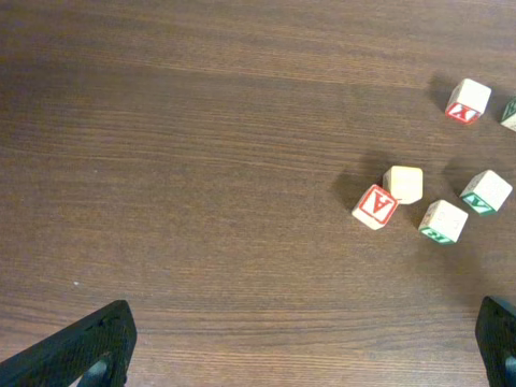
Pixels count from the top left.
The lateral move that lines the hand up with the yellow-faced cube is 92 millimeters right.
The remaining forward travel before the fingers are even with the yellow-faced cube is 235 millimeters.
